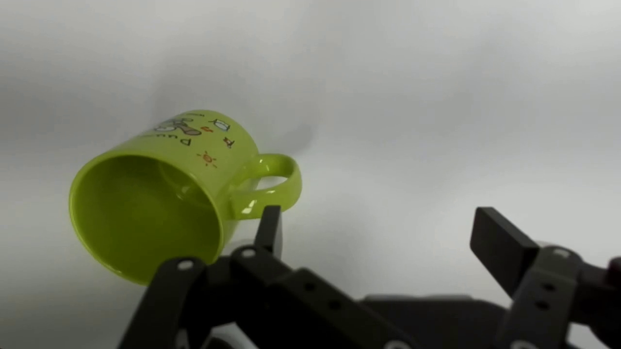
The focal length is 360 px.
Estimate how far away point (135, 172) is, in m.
0.25
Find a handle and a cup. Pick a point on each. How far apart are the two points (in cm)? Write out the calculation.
Handle: at (291, 187), depth ≈ 20.9 cm
Cup: at (146, 218), depth ≈ 24.9 cm
Gap in the image plane ≈ 10.6 cm
Depth gap = 24.9 - 20.9 = 4.0 cm
Straight-line distance = √(gap in the image plane² + depth gap²) = √(10.6² + 4.0²) = 11.3 cm
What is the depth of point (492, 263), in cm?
14.3
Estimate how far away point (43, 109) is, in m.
0.27
